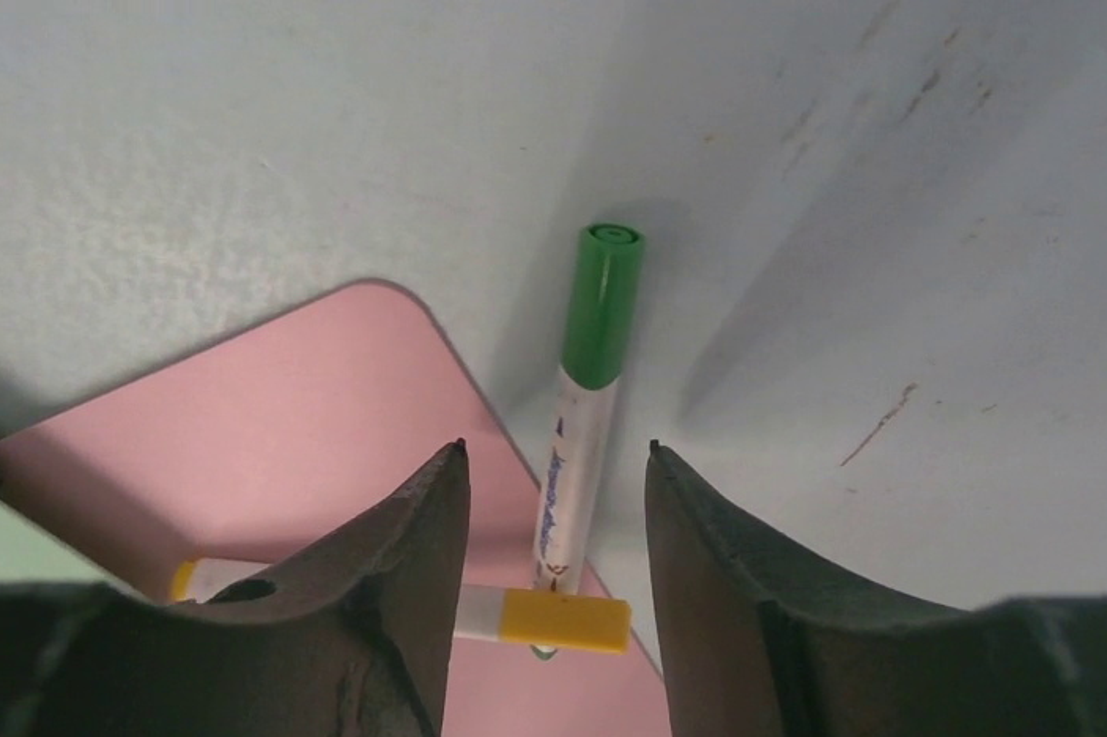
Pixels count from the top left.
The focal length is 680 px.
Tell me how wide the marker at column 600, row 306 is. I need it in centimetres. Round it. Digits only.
1

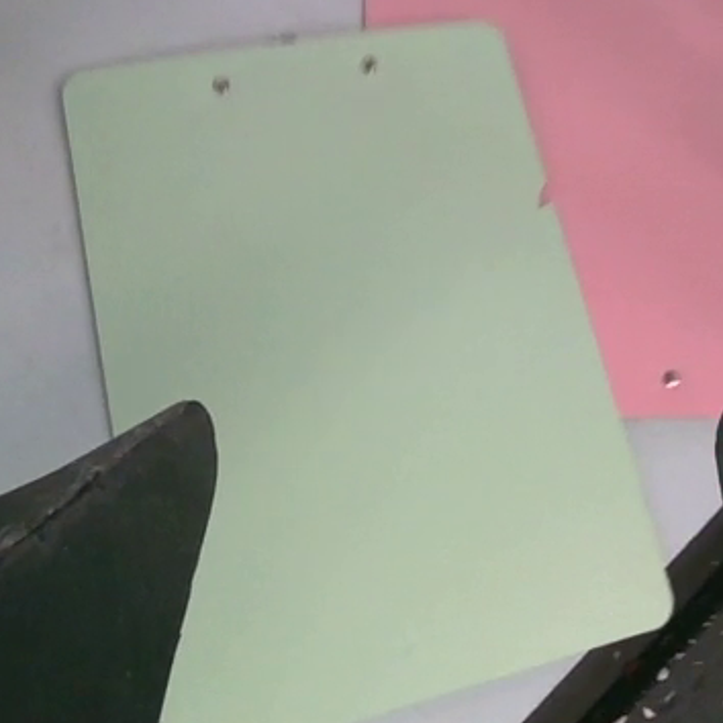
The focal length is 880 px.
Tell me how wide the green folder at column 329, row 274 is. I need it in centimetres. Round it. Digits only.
22

